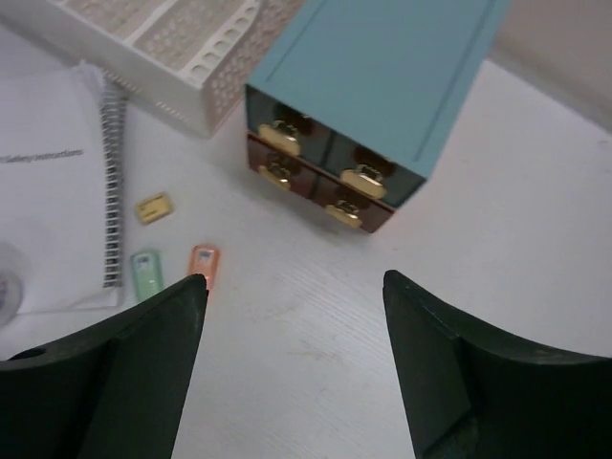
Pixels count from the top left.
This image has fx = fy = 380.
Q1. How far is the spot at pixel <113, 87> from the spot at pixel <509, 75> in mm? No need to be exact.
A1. About 511 millimeters, straight-line.

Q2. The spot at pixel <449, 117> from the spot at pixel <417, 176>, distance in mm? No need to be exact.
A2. It comes to 63 millimeters.

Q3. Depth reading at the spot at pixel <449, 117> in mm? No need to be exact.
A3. Close to 307 millimeters.

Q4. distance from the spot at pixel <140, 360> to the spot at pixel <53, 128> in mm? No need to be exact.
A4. ~414 millimeters

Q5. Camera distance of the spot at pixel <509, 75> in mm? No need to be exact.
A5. Looks like 525 millimeters.

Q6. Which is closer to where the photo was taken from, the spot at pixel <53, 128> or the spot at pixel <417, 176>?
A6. The spot at pixel <417, 176>.

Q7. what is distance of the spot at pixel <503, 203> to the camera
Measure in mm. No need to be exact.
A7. Close to 462 millimeters.

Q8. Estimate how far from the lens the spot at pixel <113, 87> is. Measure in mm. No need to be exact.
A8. The depth is 401 millimeters.

